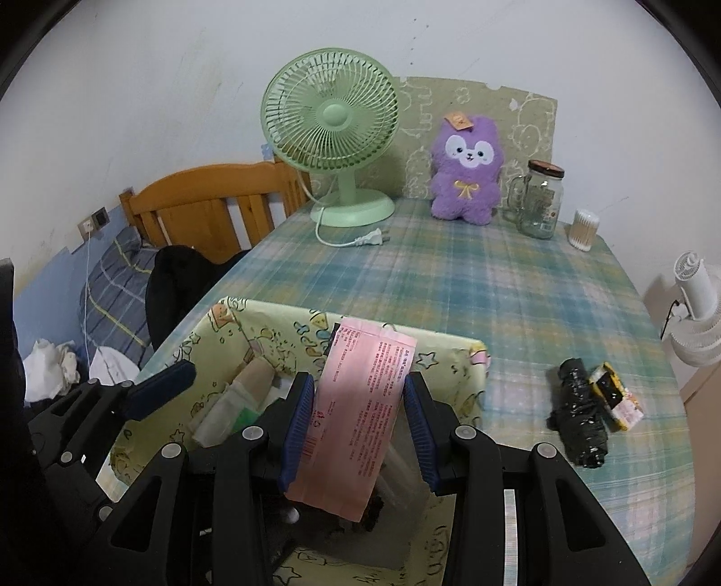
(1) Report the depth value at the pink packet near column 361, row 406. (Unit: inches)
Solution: ~4.6 inches.
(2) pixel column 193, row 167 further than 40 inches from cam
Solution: No.
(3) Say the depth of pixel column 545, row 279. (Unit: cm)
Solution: ~34.4 centimetres.
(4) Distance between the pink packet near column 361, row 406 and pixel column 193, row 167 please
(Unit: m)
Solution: ~0.909 metres.
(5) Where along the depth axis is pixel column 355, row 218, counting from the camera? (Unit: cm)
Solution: ~49.6 centimetres.
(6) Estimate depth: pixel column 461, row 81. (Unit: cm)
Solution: ~38.0 centimetres.
